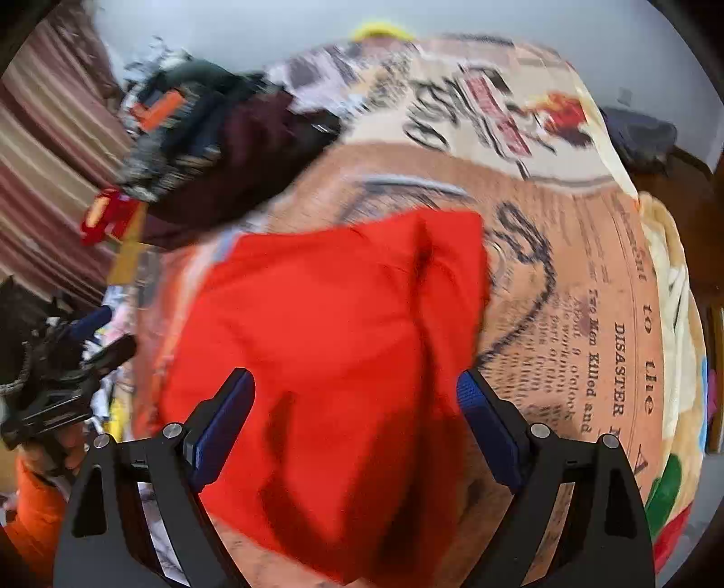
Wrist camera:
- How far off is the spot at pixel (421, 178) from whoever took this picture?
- 25.8 centimeters
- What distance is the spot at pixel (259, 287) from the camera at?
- 19.6 centimeters
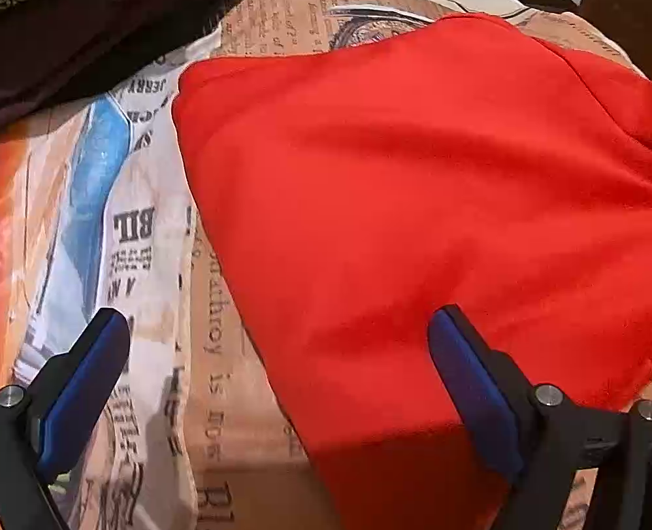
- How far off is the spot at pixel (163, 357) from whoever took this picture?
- 16.1 centimeters
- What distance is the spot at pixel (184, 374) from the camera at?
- 15.5 centimeters
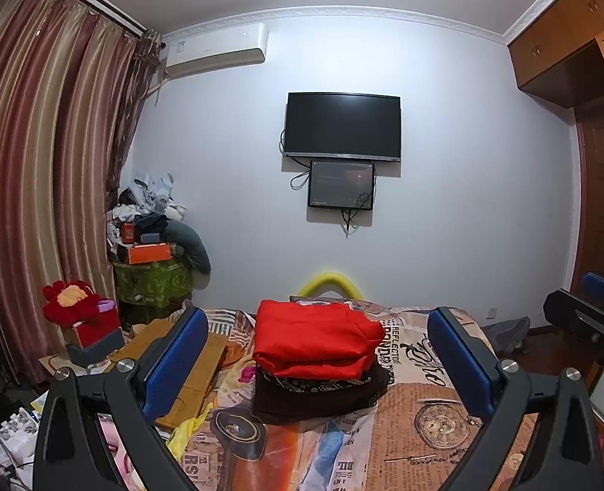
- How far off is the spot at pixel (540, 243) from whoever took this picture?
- 140.8 centimeters
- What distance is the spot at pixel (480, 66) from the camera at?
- 128.4 centimeters
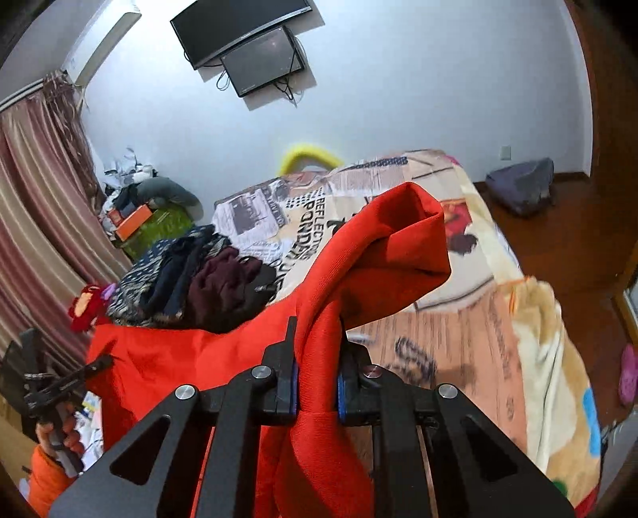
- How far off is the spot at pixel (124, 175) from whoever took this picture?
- 134.2 centimeters
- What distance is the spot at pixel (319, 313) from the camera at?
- 9.3 centimeters
